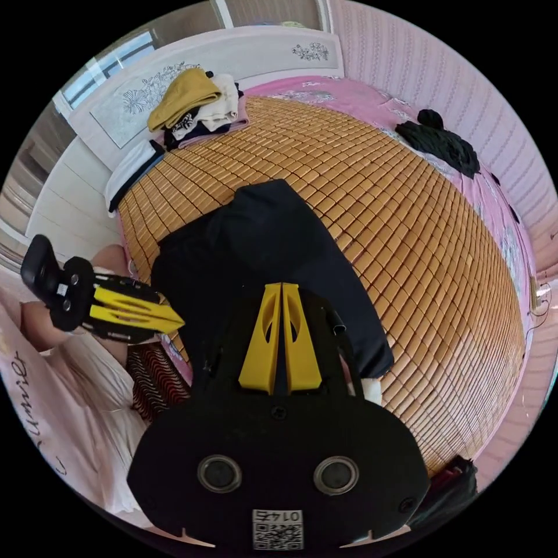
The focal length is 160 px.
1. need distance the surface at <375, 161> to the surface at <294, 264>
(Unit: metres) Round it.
0.38
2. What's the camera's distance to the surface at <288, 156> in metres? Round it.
0.33
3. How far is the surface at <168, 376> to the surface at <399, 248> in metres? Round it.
0.70
